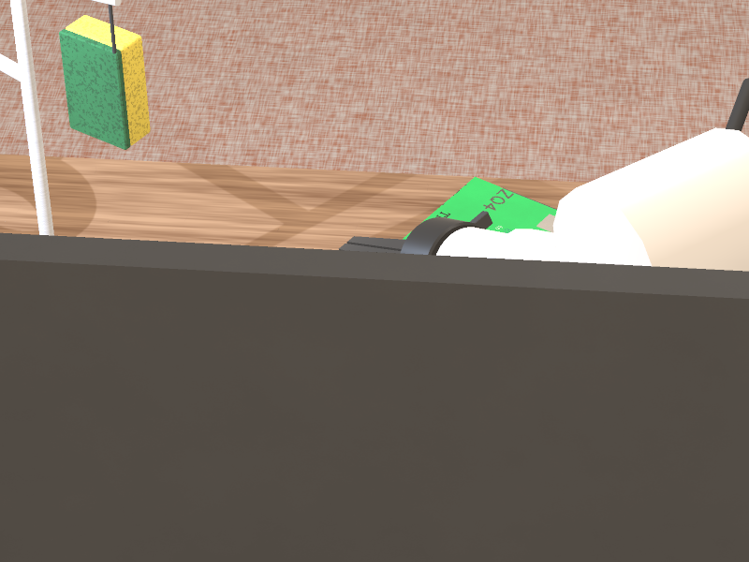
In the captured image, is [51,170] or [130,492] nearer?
[130,492]

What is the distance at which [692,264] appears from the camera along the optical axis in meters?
1.22

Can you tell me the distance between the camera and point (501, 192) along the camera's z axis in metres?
2.09

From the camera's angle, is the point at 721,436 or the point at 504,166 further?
the point at 504,166

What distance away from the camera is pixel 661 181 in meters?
1.23

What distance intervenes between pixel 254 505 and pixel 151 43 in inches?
95.46

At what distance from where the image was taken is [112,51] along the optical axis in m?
1.73

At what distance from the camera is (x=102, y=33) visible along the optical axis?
5.732 feet

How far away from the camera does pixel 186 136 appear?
10.962 ft

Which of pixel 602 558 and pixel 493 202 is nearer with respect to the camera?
pixel 602 558

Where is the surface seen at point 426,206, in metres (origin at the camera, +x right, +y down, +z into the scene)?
(0.046, -0.066, 2.114)

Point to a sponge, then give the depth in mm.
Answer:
(105, 81), 1750 mm

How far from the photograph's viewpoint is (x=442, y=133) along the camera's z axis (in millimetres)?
3338

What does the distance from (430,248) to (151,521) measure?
368mm

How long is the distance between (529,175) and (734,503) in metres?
2.14

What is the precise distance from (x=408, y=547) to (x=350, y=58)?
236.4 centimetres

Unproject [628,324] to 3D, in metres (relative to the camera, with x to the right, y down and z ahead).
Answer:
(0.114, 0.019, 1.074)

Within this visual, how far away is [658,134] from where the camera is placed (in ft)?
10.92
